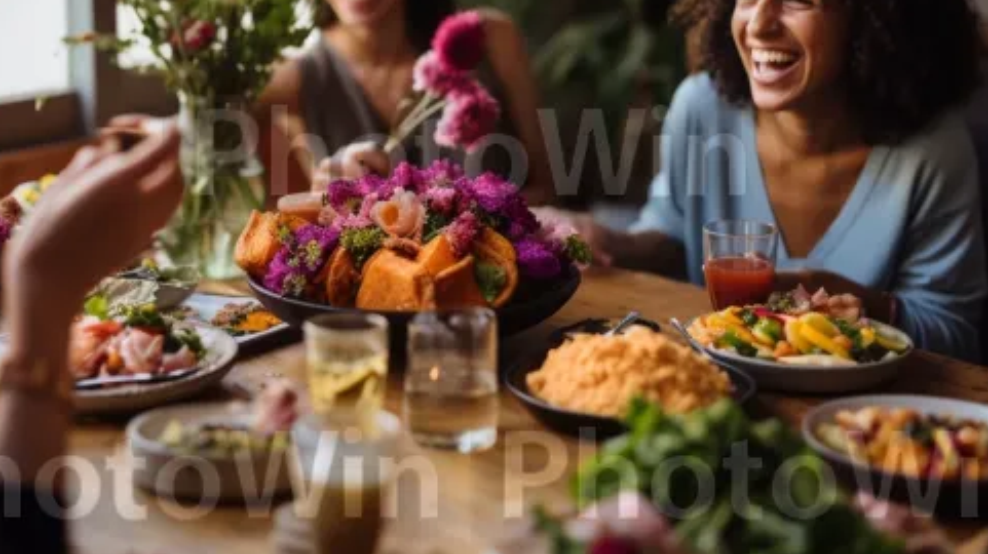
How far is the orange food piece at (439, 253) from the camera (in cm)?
162.8
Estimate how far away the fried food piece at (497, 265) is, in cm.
166.0
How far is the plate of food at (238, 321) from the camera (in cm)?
183.1
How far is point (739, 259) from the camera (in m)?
1.815
